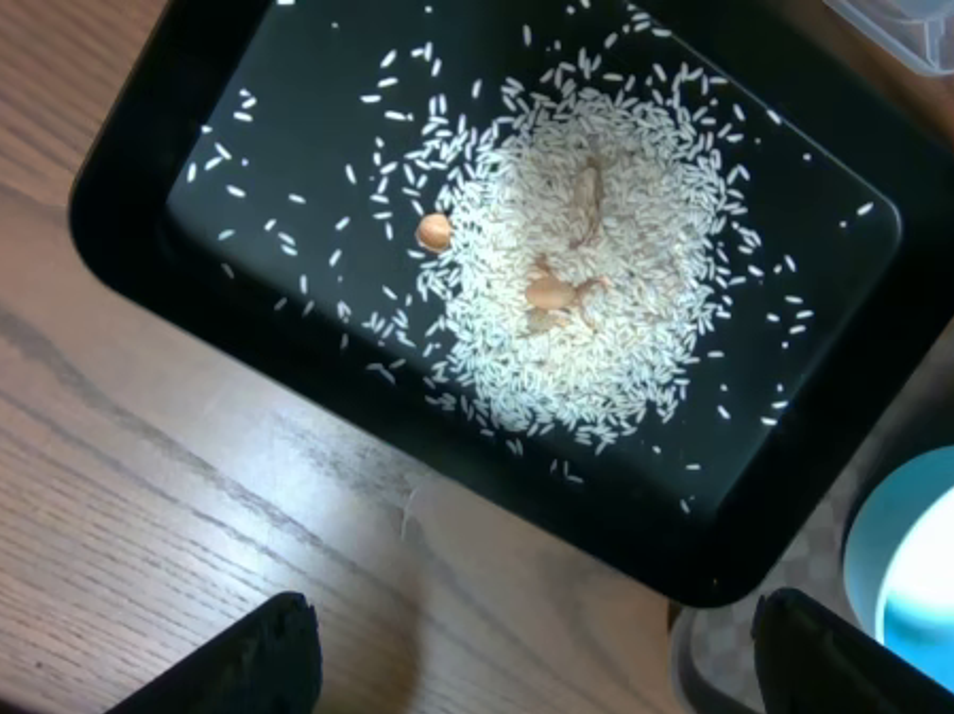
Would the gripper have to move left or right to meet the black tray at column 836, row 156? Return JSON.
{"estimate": "right"}
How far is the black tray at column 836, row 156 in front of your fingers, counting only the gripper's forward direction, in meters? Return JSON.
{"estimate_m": 0.211}
